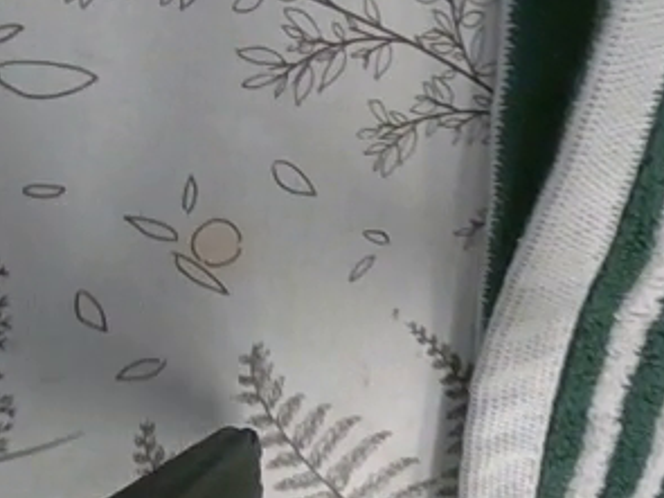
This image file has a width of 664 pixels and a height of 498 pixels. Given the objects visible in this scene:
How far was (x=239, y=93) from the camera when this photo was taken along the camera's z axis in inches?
5.29

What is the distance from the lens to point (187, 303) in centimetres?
14.3

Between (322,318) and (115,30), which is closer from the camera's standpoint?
(115,30)

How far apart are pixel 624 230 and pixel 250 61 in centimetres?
6.9

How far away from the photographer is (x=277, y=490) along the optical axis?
16.4cm

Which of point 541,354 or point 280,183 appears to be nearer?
point 280,183

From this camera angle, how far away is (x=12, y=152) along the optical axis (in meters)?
0.125

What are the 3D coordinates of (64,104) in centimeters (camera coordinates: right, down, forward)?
(-3.2, -1.7, 12.5)

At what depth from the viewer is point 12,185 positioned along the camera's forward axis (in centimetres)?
12.7

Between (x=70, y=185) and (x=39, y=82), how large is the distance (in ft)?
0.044

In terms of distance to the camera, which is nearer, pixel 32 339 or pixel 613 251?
pixel 32 339

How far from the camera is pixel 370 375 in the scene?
0.163 meters

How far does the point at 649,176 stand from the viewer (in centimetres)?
15.7

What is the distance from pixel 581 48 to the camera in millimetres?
145

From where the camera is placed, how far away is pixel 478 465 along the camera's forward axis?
6.69 inches

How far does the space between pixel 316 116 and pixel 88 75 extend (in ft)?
0.102

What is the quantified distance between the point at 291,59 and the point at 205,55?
0.012 metres

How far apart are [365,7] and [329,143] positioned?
0.020 meters

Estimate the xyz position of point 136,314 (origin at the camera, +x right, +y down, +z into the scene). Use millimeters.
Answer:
(-27, 9, 140)

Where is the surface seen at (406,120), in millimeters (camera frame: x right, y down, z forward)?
(12, -19, 147)

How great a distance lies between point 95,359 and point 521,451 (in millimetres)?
78
